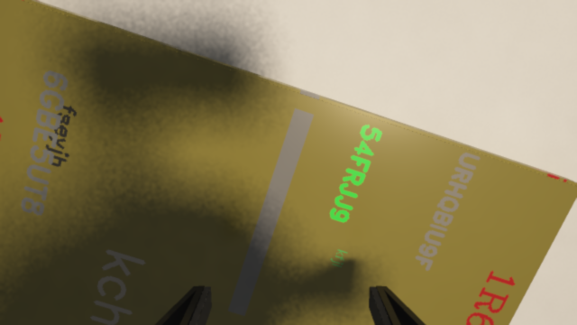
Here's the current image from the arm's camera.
From the viewpoint of this photo, the book at pixel (239, 193) is 0.148 m away.
The book at pixel (239, 193) and the surface at (87, 239) are 0.061 m apart.
The distance between the lens and the surface at (435, 114) is 0.149 m.
Along the camera's viewing axis, the surface at (286, 213) is 0.150 m out.
The photo places the surface at (493, 122) at a depth of 0.150 m.
Comparing the surface at (12, 320) and the surface at (77, 77), the more distant object is the surface at (12, 320).
